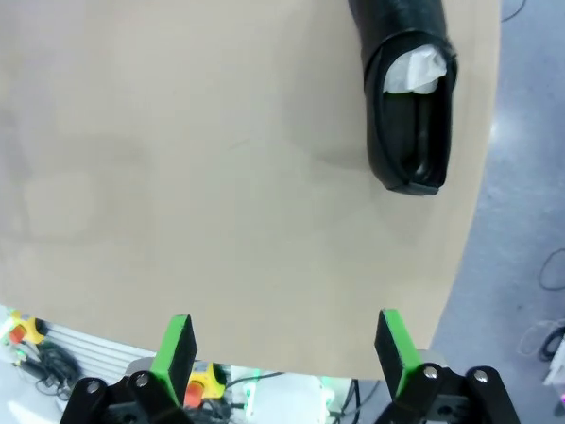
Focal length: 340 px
**Please estimate how far the spot at pixel (511, 336) lies from the spot at pixel (220, 129).
[A] 1840 millimeters [B] 877 millimeters**
A

**Work out how far the spot at pixel (4, 348) is from the camera's viewpoint.
[A] 2966 millimeters [B] 1376 millimeters [C] 638 millimeters [D] 296 millimeters**
C

**Give an estimate of the distance between the spot at pixel (459, 370) and the spot at pixel (266, 299).
[A] 863 millimeters [B] 1690 millimeters**
B

